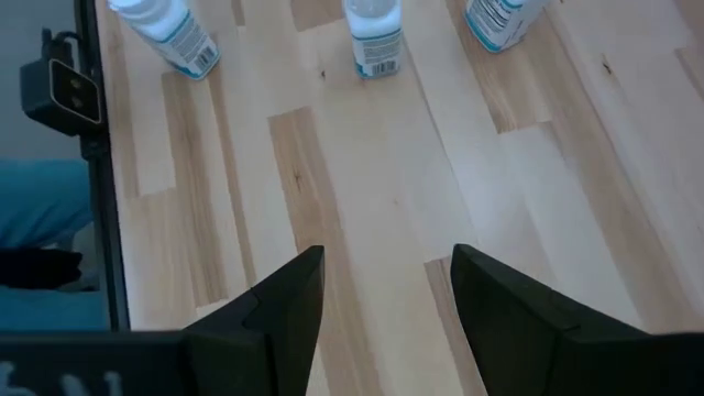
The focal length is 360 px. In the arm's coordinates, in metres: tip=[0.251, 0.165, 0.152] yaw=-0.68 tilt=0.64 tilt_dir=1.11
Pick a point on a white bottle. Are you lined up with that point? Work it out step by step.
White bottle: at (370, 20)
Spot straight below the gripper: (406, 282)
Gap right in the image ≈ -0.016 m
Gap up in the image ≈ 0.170 m
Image right, in the arm's axes = (cos(yaw), sin(yaw)) = (cos(-0.68), sin(-0.68)) = (0.778, -0.629)
Image up, in the arm's axes = (-sin(yaw), cos(yaw)) = (0.629, 0.778)
Move = gap right * image right + gap up * image up = -0.016 * (0.778, -0.629) + 0.170 * (0.629, 0.778) = (0.094, 0.142) m
New position = tip + move = (0.251, 0.165) + (0.094, 0.142) = (0.345, 0.307) m
Length of the move = sqrt(0.094^2 + 0.142^2) = 0.170 m
Lined up (within 0.02 m)? 0.170 >= 0.02, so no
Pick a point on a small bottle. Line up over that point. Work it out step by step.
Small bottle: at (499, 18)
Spot straight below the gripper: (406, 282)
Gap right in the image ≈ 0.076 m
Gap up in the image ≈ 0.189 m
Image right, in the arm's axes = (cos(yaw), sin(yaw)) = (cos(-0.68), sin(-0.68)) = (0.778, -0.629)
Image up, in the arm's axes = (-sin(yaw), cos(yaw)) = (0.629, 0.778)
Move = gap right * image right + gap up * image up = 0.076 * (0.778, -0.629) + 0.189 * (0.629, 0.778) = (0.178, 0.099) m
New position = tip + move = (0.251, 0.165) + (0.178, 0.099) = (0.429, 0.264) m
Length of the move = sqrt(0.178^2 + 0.099^2) = 0.204 m
Already lined up (within 0.02 m)? 0.204 >= 0.02, so no
